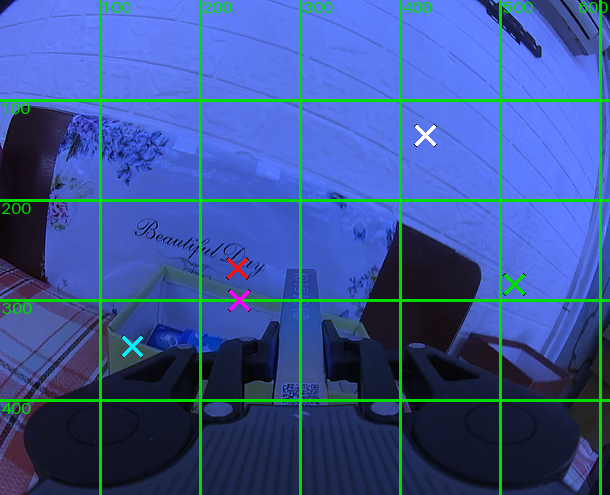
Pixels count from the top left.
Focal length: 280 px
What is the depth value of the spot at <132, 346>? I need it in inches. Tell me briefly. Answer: About 7.4in.
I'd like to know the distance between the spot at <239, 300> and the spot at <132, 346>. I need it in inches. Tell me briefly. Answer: Approximately 7.0in.
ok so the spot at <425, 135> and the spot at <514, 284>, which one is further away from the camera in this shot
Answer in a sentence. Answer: My answer is the spot at <514, 284>.
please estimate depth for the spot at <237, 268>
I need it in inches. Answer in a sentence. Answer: It's roughly 13.9in from the lens.
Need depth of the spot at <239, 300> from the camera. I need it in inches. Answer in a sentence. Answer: The spot at <239, 300> sits about 14.1in away.
